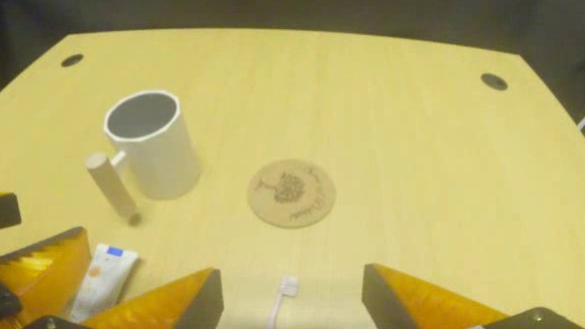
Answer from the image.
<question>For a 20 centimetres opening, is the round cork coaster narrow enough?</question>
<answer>yes</answer>
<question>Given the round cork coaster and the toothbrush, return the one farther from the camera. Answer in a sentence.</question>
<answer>The farther one is the round cork coaster.</answer>
